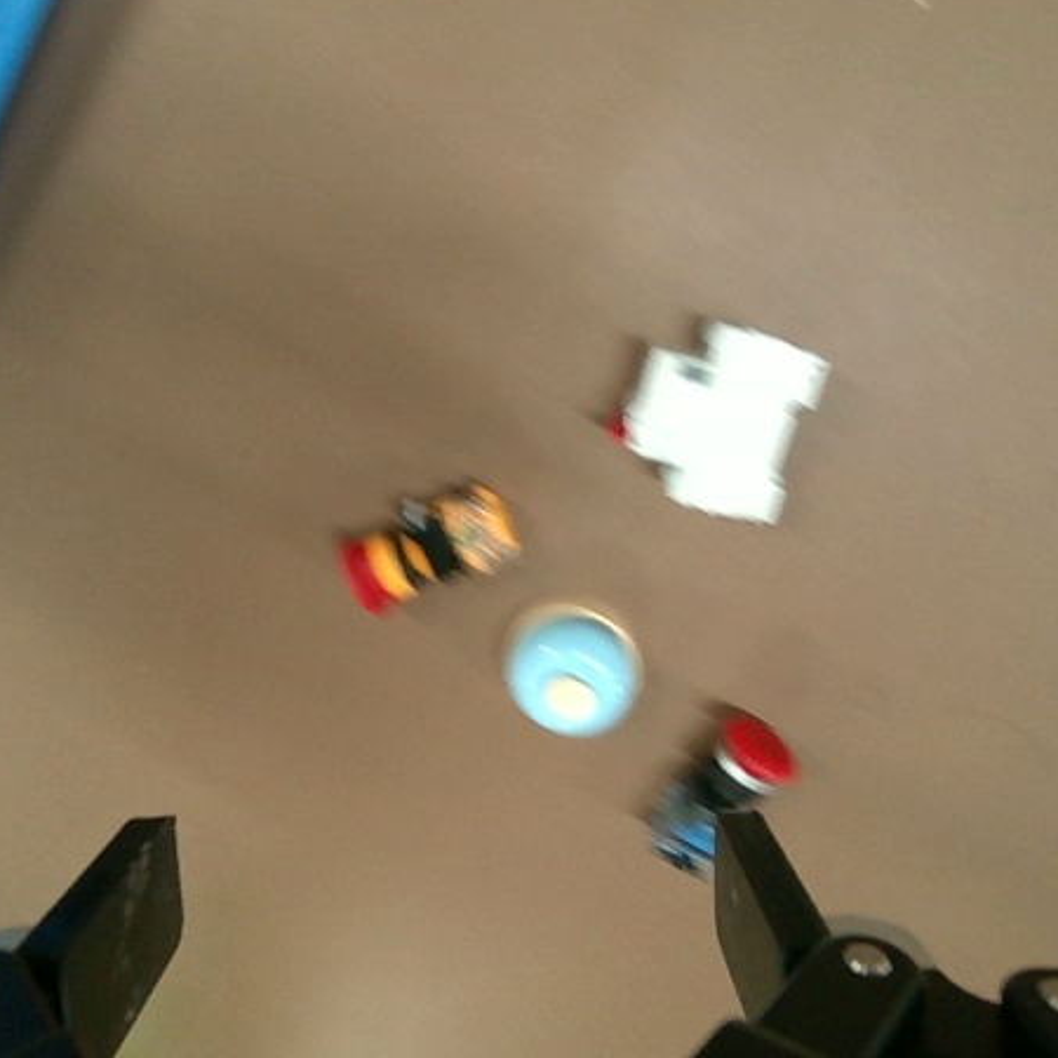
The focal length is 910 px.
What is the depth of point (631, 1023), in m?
0.52
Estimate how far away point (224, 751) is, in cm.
49.2
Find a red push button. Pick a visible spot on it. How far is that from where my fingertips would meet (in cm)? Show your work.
Where the fingertips would meet: at (445, 828), depth: about 16.4 cm
Red push button: at (725, 788), depth: about 43.1 cm
Ahead = object depth - fingertip depth = 43.1 - 16.4 = 26.7 cm
Right of the fingertips: about 11.5 cm
Down from the fingertips: about 7.9 cm
Total distance = sqrt(ahead^2 + right^2 + down^2) = sqrt(26.7^2 + 11.5^2 + 7.9^2) = 30.1 cm
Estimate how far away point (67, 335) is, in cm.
43.4
